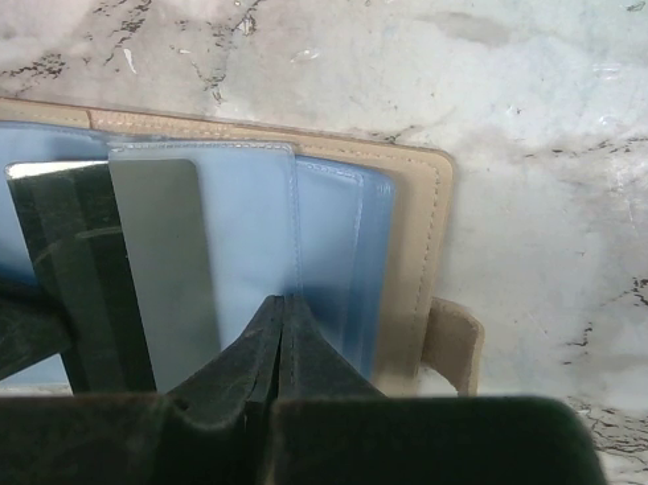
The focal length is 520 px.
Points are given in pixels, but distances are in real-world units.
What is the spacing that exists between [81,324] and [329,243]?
0.086m

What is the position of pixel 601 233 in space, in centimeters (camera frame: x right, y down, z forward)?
(6.6, -0.2, 12.5)

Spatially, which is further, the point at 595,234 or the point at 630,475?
the point at 630,475

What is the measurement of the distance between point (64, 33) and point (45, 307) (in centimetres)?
8.1

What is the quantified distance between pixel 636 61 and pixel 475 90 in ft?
0.107

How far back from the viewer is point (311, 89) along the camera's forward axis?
0.425 feet

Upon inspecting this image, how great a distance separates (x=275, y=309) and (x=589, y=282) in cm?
7.8

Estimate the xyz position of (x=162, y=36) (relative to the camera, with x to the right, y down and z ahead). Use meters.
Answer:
(-0.043, -0.054, 0.134)

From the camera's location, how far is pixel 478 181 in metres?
0.128

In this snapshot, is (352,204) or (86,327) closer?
(352,204)

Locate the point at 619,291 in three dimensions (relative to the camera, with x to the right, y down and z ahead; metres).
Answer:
(0.073, 0.012, 0.129)

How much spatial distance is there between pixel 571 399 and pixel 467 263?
0.164 ft

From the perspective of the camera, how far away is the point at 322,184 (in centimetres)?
13.4

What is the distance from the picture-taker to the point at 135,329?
6.45 inches

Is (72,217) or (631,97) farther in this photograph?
(72,217)

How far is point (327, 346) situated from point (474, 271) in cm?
5.3

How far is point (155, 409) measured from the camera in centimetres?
3.5

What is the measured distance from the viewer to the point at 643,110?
0.112 meters

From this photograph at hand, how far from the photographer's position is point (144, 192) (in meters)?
0.146

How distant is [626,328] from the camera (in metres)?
0.133

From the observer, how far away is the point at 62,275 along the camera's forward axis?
0.512 ft

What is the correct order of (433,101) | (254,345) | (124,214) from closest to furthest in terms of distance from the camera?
(254,345) < (433,101) < (124,214)

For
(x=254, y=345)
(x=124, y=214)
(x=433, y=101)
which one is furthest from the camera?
(x=124, y=214)
